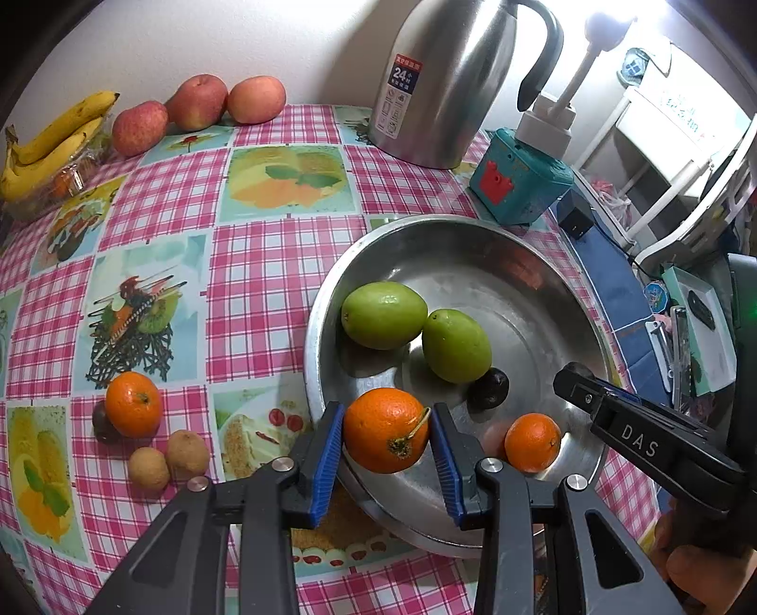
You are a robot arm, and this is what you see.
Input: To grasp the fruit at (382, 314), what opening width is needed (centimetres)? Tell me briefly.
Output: Just about 4.6 cm.
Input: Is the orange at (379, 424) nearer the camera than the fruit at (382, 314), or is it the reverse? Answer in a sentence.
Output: The orange is in front.
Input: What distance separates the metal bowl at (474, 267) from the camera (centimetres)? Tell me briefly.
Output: 22.8 cm or so.
